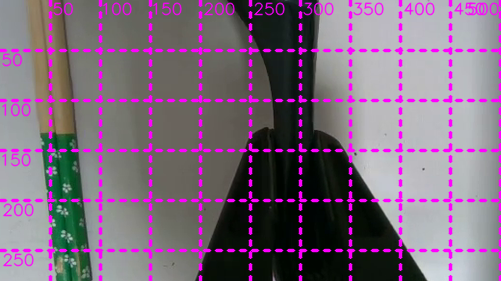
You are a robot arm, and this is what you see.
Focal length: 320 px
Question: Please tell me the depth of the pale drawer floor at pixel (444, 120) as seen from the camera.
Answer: 0.160 metres

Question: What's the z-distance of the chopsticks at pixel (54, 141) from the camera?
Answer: 0.161 metres

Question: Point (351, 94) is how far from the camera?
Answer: 0.159 metres

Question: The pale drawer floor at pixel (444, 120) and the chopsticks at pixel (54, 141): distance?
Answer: 0.200 metres

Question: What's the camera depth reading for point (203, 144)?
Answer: 0.170 metres

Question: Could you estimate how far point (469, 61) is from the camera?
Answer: 0.157 metres

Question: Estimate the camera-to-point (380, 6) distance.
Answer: 0.155 metres

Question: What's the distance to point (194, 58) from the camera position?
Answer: 0.166 metres

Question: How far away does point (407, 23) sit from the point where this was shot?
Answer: 0.155 metres

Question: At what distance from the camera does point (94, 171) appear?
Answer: 0.168 metres

